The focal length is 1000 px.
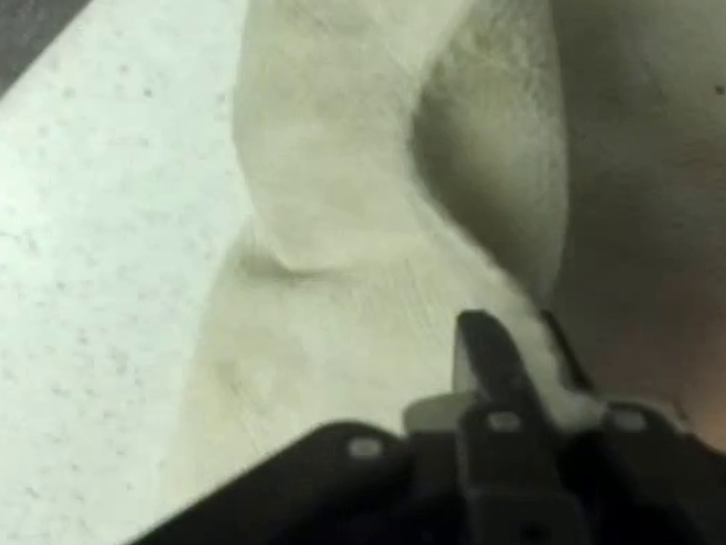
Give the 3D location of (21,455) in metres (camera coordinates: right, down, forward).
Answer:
(-0.092, 0.049, 0.266)

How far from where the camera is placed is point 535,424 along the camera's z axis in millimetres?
129

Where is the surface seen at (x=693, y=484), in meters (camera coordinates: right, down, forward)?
(0.036, 0.023, 0.110)

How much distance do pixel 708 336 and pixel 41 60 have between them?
16.1cm

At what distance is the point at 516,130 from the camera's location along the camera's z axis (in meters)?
0.149

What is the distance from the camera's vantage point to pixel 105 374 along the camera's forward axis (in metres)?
0.254

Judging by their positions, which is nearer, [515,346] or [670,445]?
[670,445]

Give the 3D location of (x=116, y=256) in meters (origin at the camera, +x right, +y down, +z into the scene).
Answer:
(-0.061, -0.004, 0.244)

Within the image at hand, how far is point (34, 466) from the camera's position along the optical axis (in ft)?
0.874

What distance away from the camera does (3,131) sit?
0.240m

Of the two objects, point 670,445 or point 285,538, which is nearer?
point 285,538

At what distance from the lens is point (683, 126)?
0.551ft

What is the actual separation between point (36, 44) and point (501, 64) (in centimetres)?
111.2

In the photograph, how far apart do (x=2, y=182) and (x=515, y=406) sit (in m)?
0.160

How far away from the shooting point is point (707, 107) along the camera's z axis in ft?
0.550

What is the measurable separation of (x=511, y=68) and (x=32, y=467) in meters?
0.183

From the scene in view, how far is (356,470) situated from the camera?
11.7 centimetres

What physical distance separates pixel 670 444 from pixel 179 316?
146 mm

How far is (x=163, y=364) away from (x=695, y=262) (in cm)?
13.4

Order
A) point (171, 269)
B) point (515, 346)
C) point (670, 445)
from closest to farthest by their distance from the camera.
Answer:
point (670, 445) < point (515, 346) < point (171, 269)

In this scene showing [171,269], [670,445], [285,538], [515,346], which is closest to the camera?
[285,538]

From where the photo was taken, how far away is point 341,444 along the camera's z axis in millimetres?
120
